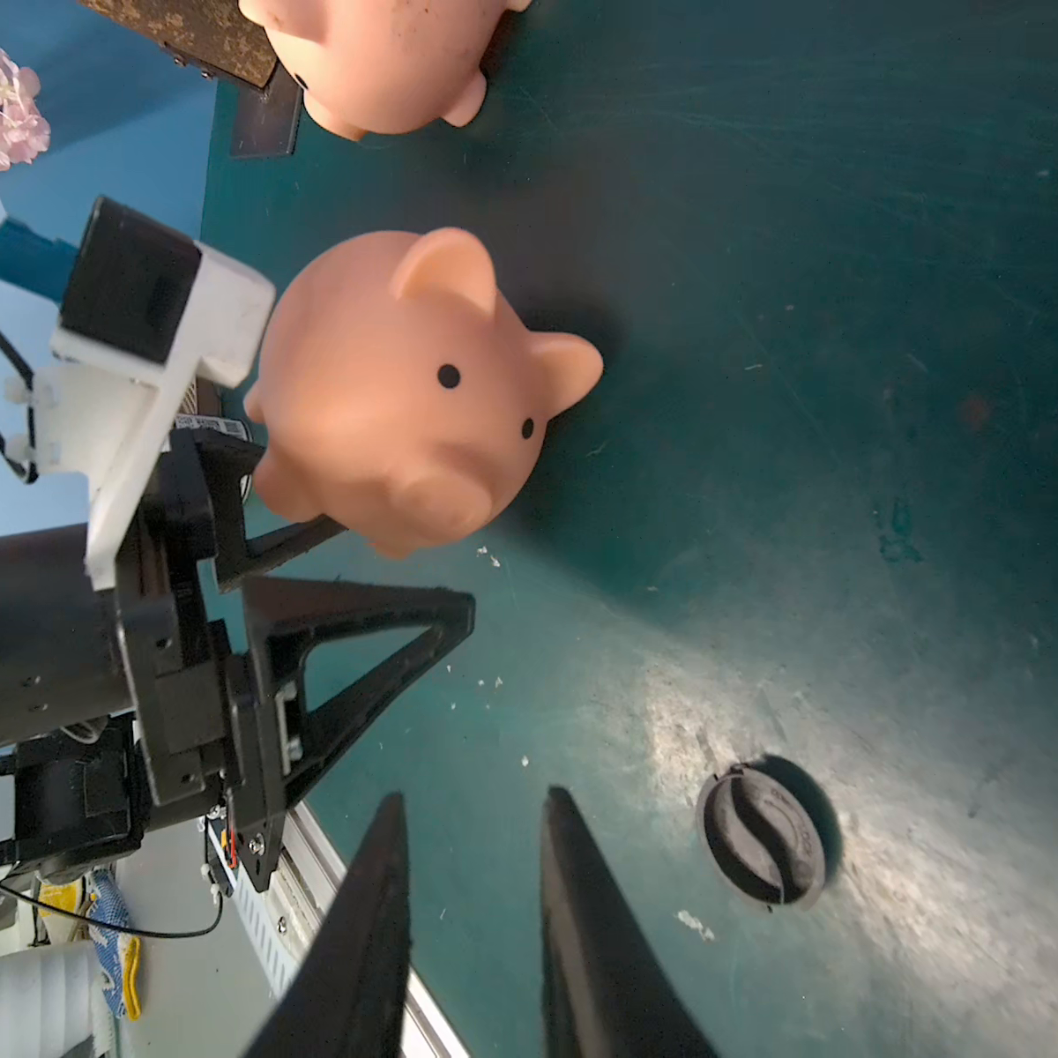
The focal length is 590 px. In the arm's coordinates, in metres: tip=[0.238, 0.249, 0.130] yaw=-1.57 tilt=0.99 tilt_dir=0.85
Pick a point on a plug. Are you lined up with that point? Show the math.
Plug: pixel (763, 844)
Where the gripper would land, going straight down: (774, 717)
Error right in the image ≈ -0.004 m
Error up in the image ≈ -0.034 m
Image right, in the arm's axes = (cos(yaw), sin(yaw)) = (cos(-1.57), sin(-1.57)) = (0.001, -1.000)
Image up, in the arm's axes = (-sin(yaw), cos(yaw)) = (1.000, 0.001)
Move = error right × image right + error up × image up = -0.004 × (0.001, -1.000) + (-0.034) × (1.000, 0.001) = (-0.034, 0.004) m
Goal = tip + move = (0.238, 0.249) + (-0.034, 0.004) = (0.204, 0.253) m
Length of the move = √((-0.034)² + 0.004²) = 0.034 m
Lined up (within 0.02 m)? 0.034 ≥ 0.02, so no
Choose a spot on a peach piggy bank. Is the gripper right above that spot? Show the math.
Peach piggy bank: pixel (400, 395)
Where the gripper would land, going straight down: (774, 717)
Error right in the image ≈ -0.068 m
Error up in the image ≈ 0.088 m
Image right, in the arm's axes = (cos(yaw), sin(yaw)) = (cos(-1.57), sin(-1.57)) = (0.001, -1.000)
Image up, in the arm's axes = (-sin(yaw), cos(yaw)) = (1.000, 0.001)
Move = error right × image right + error up × image up = -0.068 × (0.001, -1.000) + 0.088 × (1.000, 0.001) = (0.088, 0.068) m
Goal = tip + move = (0.238, 0.249) + (0.088, 0.068) = (0.326, 0.317) m
Length of the move = √(0.088² + 0.068²) = 0.111 m
Lined up (within 0.02 m)? 0.111 ≥ 0.02, so no
